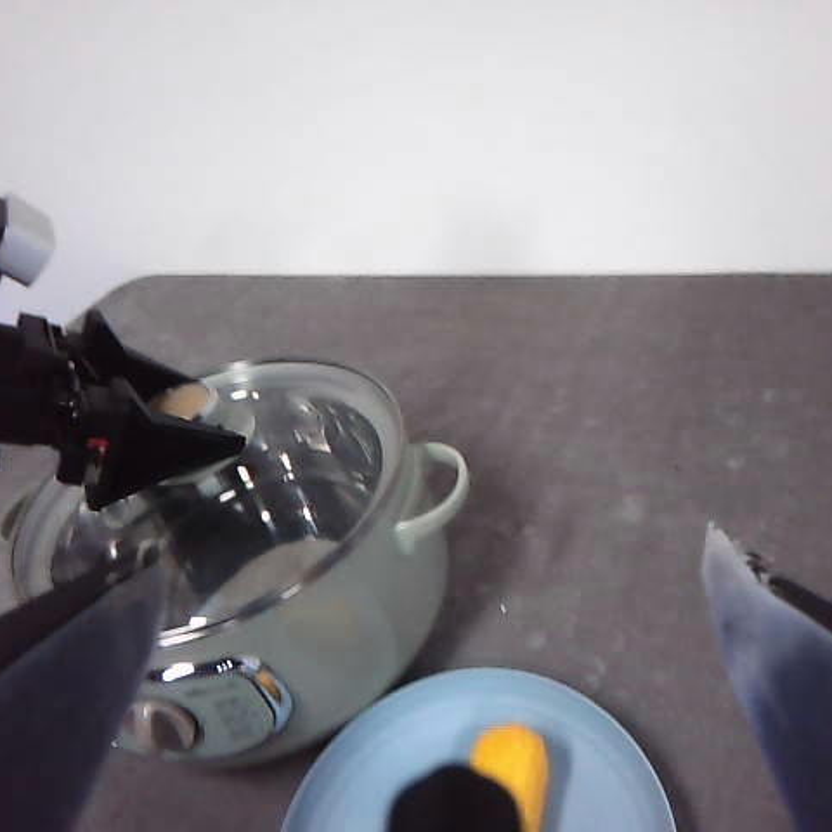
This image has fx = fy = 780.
Query: What lateral correction lines the TCP up with the light-blue plate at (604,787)? No need to be exact.
Result: 8 cm to the right
Query: how far left or right do the fingers have to go to be in line with the corn
No need to be exact.
Result: 3 cm to the right
Query: End effector frame, image vertical: up or down toward the corn?
Result: down
Query: Looking down the gripper's axis, how far ahead of the tips is the light-blue plate? No need to be exact.
Result: 20 cm
Query: What's the forward offset of the corn from the fingertips along the tool axis? No need to be exact.
Result: 19 cm
